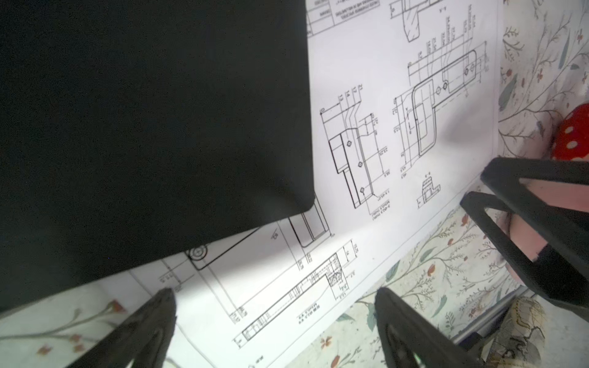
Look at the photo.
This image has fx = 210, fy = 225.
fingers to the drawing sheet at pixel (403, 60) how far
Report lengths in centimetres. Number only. 14.4
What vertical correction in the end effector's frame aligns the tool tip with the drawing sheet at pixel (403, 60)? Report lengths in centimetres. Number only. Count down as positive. -9.4
